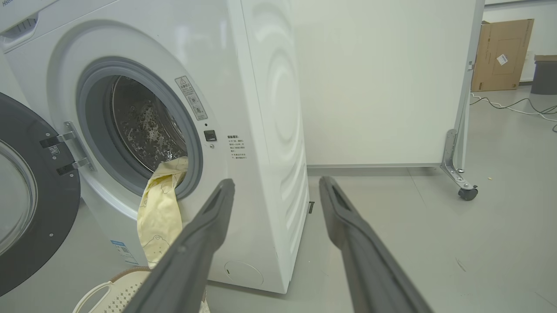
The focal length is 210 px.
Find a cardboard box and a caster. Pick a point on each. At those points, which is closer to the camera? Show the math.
Cardboard box: at (503, 35), depth ≈ 154.5 cm
Caster: at (467, 194), depth ≈ 79.6 cm
Compare the depths: 79.6 < 154.5
Answer: caster
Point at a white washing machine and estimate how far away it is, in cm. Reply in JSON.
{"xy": [157, 79], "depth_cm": 39.1}
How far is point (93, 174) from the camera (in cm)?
56.5
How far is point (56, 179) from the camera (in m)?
0.481
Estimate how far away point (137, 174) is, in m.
0.569
